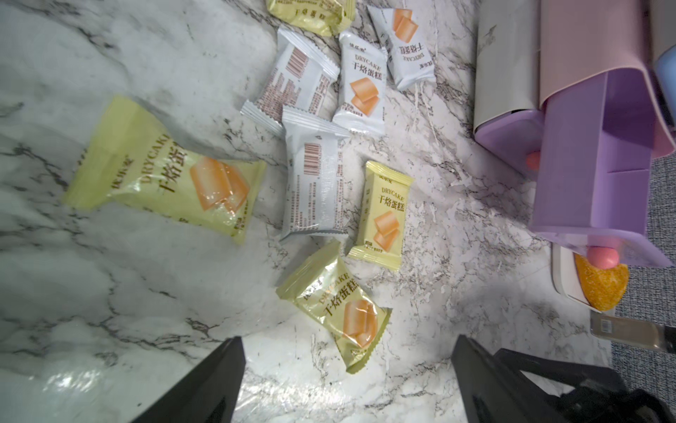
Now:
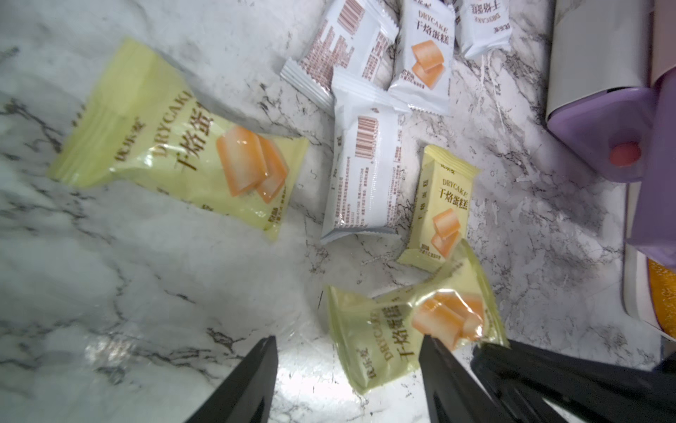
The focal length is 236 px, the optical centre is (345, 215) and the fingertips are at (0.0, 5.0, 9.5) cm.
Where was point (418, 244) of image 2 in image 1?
[363, 241]
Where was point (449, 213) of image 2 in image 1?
[388, 215]
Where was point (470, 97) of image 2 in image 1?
[406, 119]
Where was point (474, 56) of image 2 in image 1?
[406, 87]
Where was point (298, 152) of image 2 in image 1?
[257, 173]
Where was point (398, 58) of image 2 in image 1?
[341, 92]
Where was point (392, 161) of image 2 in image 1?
[335, 176]
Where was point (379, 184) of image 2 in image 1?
[326, 195]
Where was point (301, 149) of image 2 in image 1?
[260, 170]
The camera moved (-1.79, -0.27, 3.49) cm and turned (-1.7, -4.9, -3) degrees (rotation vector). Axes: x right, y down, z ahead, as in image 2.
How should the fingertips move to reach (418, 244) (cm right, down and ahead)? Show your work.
Same point in image 1: (363, 241)
Lens distortion: small
Without the rotation = (363, 241) rotated by (1.7, 4.9, 3) degrees = (382, 236)
Disparity in x = 382 - 418 = -36 px
Pixels from centre = 382 - 345 = 37 px
Depth = (focal length × move right - pixels from centre × move ahead) / disparity = (236 × (-1.79) - 37 × 3.49) / (-36) = (-422.44 - 129.13) / (-36) = -551.57 / (-36) = 15.3 cm
Right of the camera ≈ 4.7 cm
Down from the camera ≈ 1.7 cm
From the fingertips = (right, down, depth) - fingertips = (4.7, 1.7, 15.3) - (0.0, 5.0, 9.5) = (4.7, -3.3, 5.8) cm
If I closed now, would that point be between the fingertips? no
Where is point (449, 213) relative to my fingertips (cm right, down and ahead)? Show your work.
Same point in image 1: (388, 215)
Lens distortion: small
Without the rotation = (388, 215) rotated by (1.7, 4.9, 3) degrees = (409, 211)
Disparity in x = 409 - 449 = -40 px
Pixels from centre = 409 - 345 = 64 px
Depth = (focal length × move right - pixels from centre × move ahead) / disparity = (236 × (-1.79) - 64 × 3.49) / (-40) = (-422.44 - 223.36) / (-40) = -645.8 / (-40) = 16.1 cm
Right of the camera = (x - centre x) × depth / focal length = (449 - 345) × 16.1 / 236 = 7.1 cm
Down from the camera = (y - centre y) × depth / focal length = (213 - 215) × 16.1 / 236 = -0.1 cm
From the fingertips = (right, down, depth) - fingertips = (7.1, -0.1, 16.1) - (0.0, 5.0, 9.5) = (7.1, -5.1, 6.6) cm
If I closed now, would that point be between the fingertips? no
